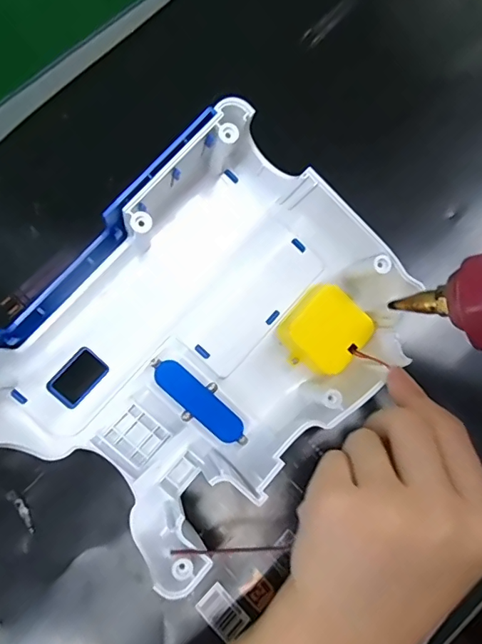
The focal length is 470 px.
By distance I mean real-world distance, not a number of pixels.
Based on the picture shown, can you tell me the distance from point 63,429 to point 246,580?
11.7 centimetres

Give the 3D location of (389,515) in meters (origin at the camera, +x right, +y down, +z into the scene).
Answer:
(0.048, 0.062, 0.153)

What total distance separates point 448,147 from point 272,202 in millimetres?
128

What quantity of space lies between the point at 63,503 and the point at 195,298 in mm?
124

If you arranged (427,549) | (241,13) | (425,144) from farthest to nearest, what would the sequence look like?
(241,13), (425,144), (427,549)

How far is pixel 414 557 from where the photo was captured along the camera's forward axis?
0.15 meters

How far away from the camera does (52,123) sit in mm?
354

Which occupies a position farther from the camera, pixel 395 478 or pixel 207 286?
pixel 207 286

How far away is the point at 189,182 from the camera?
24.2cm

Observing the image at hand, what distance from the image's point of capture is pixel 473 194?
27.9 centimetres

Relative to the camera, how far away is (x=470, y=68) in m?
0.31

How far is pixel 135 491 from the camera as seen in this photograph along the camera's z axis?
23.8 cm

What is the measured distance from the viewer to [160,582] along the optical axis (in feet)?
0.67

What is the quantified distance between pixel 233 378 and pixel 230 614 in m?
0.11

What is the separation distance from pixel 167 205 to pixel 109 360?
0.276 feet

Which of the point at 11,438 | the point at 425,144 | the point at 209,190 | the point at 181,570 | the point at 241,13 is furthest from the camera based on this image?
the point at 241,13

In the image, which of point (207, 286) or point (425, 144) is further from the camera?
point (425, 144)

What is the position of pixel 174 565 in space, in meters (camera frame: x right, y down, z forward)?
(-0.028, 0.104, 0.202)

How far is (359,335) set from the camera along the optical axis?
9.30 inches

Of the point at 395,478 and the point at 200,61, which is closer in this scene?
the point at 395,478

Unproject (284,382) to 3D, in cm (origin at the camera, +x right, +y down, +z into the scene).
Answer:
(2.3, 3.2, 25.0)

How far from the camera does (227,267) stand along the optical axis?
257 mm

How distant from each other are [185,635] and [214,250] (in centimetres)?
19.2
